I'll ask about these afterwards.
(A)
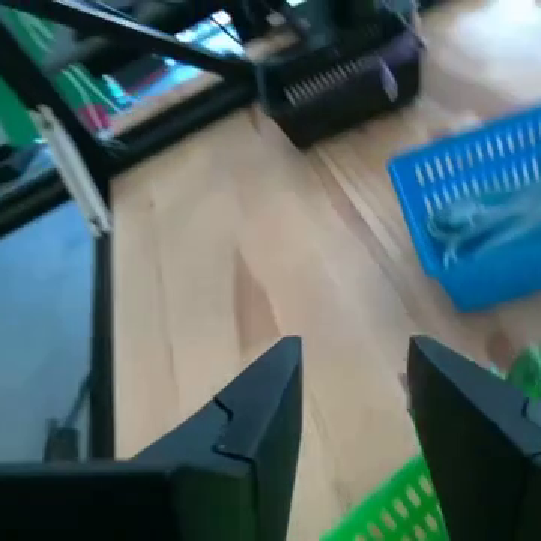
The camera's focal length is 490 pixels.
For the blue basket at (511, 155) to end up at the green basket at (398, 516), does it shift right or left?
left
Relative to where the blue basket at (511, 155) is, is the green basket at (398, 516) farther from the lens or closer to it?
closer
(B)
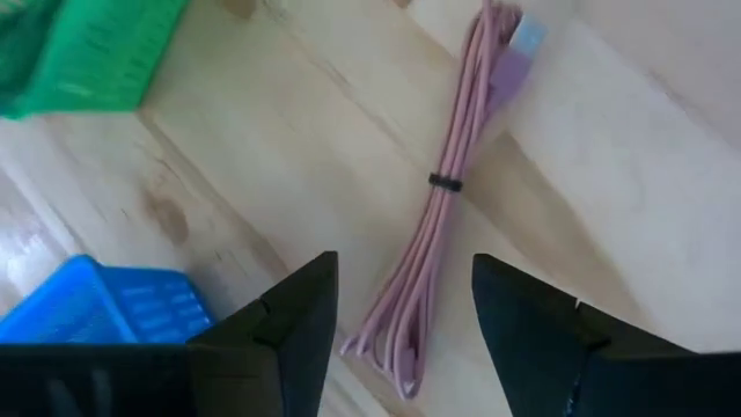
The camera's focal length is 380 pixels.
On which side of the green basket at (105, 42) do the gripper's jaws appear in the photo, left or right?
right
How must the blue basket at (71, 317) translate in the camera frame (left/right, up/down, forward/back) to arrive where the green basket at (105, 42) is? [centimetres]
right: 1.6 centimetres, up: 12.6 centimetres, back: 0.1 centimetres
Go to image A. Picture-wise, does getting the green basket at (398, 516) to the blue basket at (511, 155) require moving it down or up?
up
